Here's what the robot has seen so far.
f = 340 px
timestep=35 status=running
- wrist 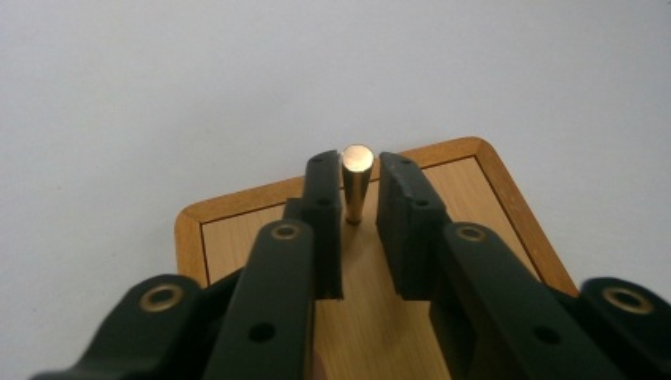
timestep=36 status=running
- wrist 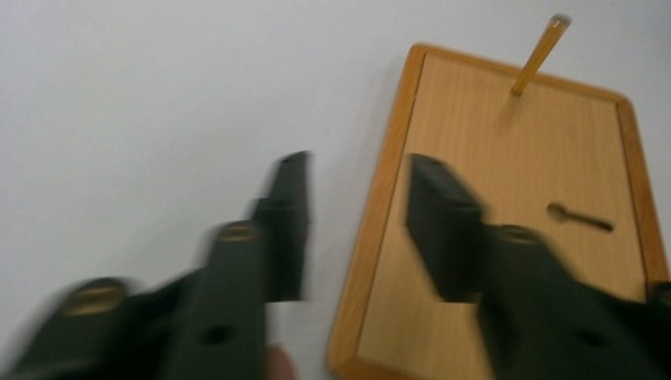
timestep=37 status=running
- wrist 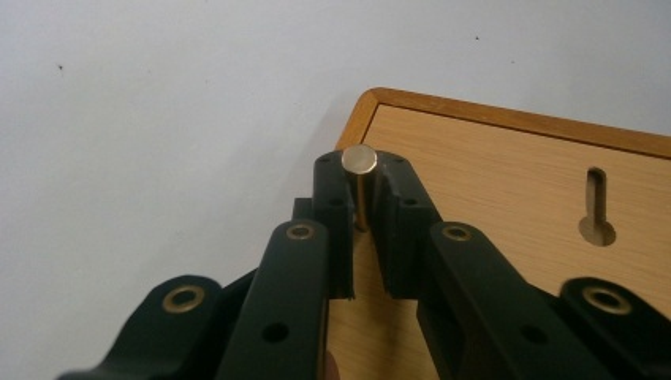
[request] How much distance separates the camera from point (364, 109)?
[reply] 13.6 cm.
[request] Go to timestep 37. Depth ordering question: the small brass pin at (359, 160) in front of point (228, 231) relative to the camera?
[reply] Yes.
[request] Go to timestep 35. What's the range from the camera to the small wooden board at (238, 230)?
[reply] 11.7 cm.
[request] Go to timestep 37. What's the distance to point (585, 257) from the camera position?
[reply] 10.8 cm.
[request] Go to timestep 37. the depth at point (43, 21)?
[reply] 14.1 cm.
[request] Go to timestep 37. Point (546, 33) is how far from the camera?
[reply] 21.6 cm.
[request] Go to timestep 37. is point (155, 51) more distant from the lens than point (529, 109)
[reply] No.
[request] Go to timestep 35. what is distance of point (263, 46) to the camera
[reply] 17.7 cm.
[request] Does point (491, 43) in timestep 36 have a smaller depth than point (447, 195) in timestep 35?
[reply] No.
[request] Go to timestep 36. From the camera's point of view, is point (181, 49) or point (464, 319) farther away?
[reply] Point (181, 49).
